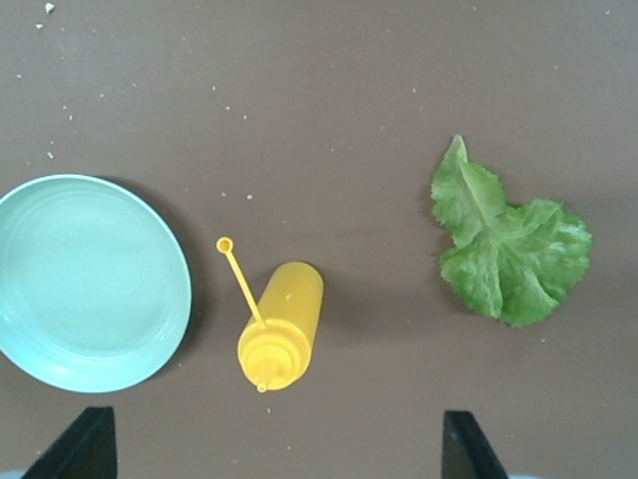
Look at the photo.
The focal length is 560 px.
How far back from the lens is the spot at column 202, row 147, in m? around 0.474 m
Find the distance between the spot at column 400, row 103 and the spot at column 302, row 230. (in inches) around 5.3 in
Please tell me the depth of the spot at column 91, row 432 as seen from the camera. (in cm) around 13.6 cm
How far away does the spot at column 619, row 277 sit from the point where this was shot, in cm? around 47.6 cm
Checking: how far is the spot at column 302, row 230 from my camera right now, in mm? around 485 mm
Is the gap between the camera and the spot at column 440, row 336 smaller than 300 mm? no
